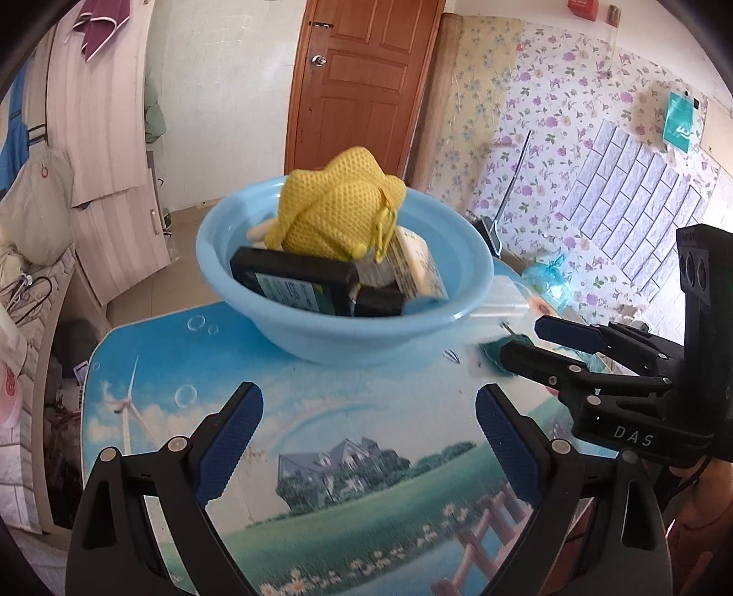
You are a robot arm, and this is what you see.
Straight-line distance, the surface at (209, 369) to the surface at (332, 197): 0.171 metres.
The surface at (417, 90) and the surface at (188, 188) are 1.532 metres apart.
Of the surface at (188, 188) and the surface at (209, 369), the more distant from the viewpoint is the surface at (188, 188).
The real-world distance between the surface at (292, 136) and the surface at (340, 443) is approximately 1.596 metres.
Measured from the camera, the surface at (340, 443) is 0.185 metres away.
